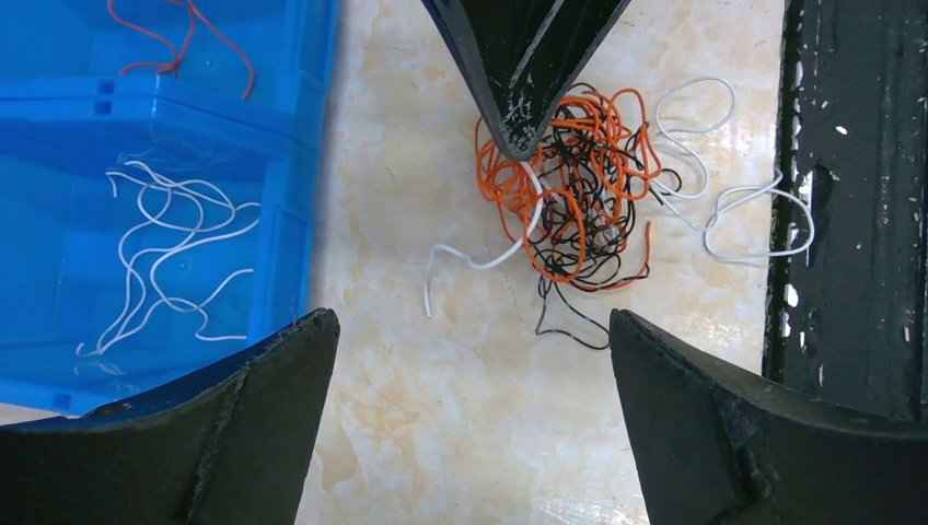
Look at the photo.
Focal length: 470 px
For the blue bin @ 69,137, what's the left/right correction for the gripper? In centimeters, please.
left by 22.7 centimeters
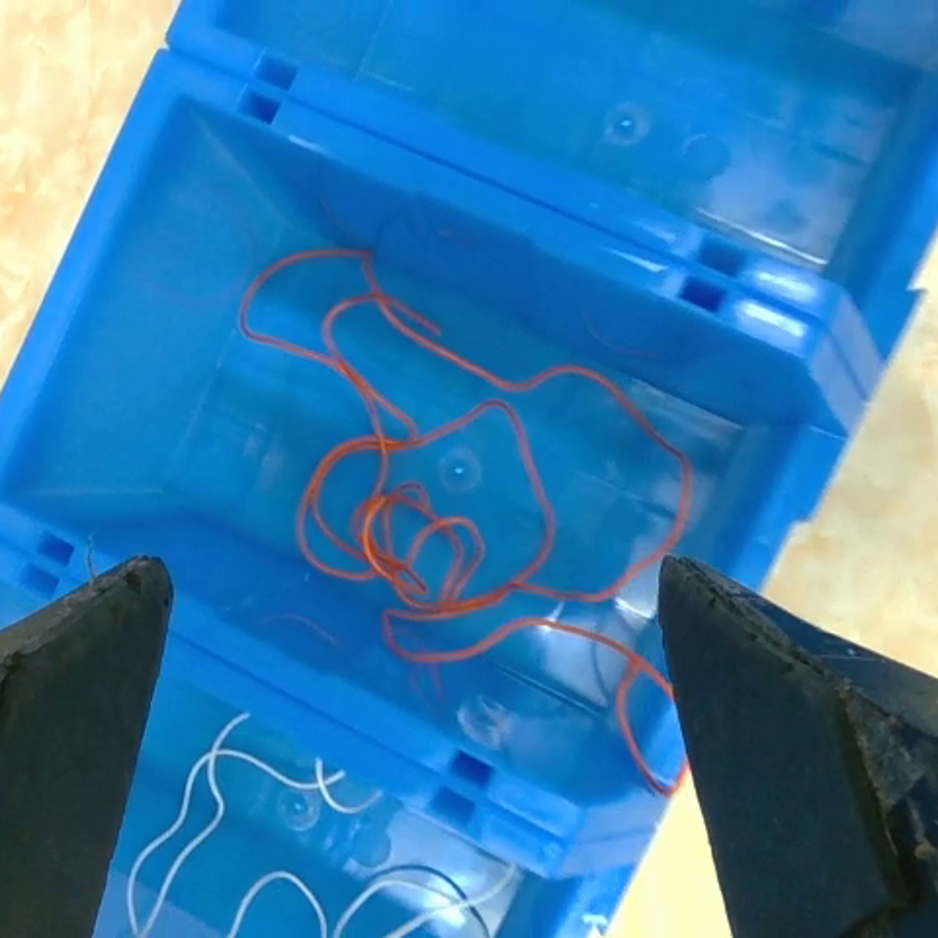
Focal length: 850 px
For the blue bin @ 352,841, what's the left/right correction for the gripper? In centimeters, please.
left by 2.3 centimeters
